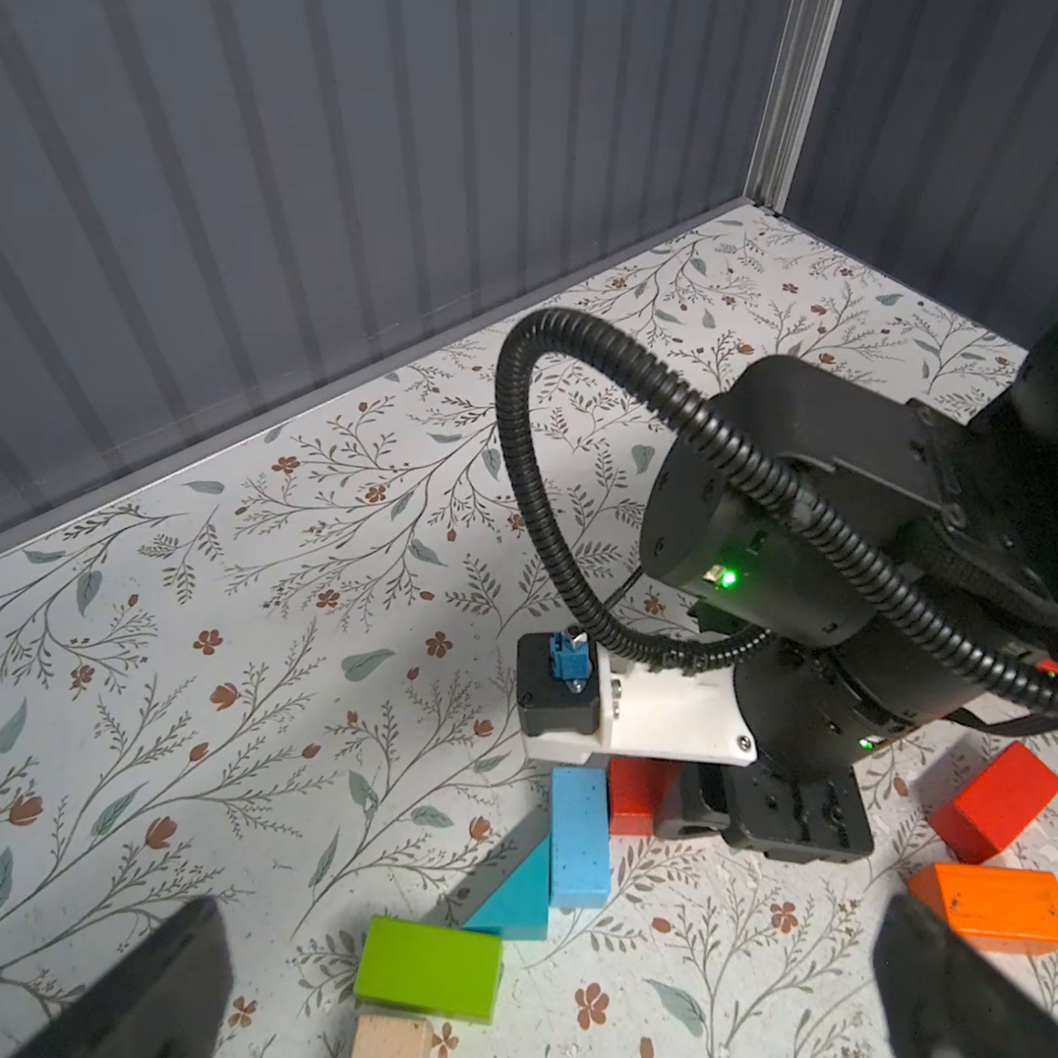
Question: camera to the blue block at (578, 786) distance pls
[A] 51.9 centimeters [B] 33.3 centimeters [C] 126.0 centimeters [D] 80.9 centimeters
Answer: [B] 33.3 centimeters

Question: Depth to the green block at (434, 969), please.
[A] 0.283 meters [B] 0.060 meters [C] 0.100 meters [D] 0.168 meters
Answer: [A] 0.283 meters

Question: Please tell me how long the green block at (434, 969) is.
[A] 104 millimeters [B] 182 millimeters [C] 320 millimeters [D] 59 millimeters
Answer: [D] 59 millimeters

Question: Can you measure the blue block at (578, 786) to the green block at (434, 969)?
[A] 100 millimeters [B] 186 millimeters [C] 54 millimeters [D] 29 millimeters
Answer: [A] 100 millimeters

